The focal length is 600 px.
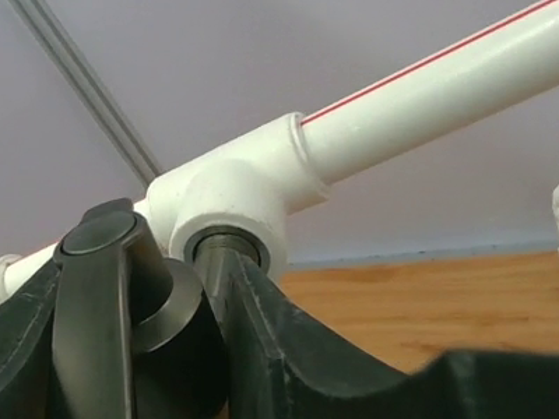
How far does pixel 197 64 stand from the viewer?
75.3cm

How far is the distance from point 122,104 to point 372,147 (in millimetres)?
714

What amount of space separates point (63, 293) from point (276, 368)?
0.157ft

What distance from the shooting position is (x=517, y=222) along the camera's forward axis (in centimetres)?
71.5

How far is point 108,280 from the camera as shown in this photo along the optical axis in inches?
4.28

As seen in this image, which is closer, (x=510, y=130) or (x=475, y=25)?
(x=475, y=25)

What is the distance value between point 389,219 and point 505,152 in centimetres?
16.8

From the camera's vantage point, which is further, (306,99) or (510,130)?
(306,99)

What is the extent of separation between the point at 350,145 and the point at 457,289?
535 millimetres

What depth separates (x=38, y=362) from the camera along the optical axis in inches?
3.29

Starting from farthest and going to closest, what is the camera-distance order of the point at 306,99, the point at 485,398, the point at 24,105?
the point at 24,105
the point at 306,99
the point at 485,398

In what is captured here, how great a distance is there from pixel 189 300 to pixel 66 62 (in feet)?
2.57

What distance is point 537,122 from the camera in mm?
634

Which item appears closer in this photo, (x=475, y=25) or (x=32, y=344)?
(x=32, y=344)

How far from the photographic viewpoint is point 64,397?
3.53 inches

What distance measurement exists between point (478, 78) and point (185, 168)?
4.00 inches

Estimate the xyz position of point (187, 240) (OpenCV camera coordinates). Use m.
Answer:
(-0.030, 0.010, 0.195)

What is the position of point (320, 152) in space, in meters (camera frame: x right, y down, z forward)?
(0.013, -0.019, 0.206)

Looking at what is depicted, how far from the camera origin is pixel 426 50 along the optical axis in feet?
2.06

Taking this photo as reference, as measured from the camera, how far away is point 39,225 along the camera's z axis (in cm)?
76.7

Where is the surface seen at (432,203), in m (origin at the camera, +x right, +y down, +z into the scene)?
(0.171, -0.008, 0.745)

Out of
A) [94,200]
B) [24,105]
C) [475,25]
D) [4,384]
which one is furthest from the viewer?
[94,200]

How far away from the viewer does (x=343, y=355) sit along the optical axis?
0.09m
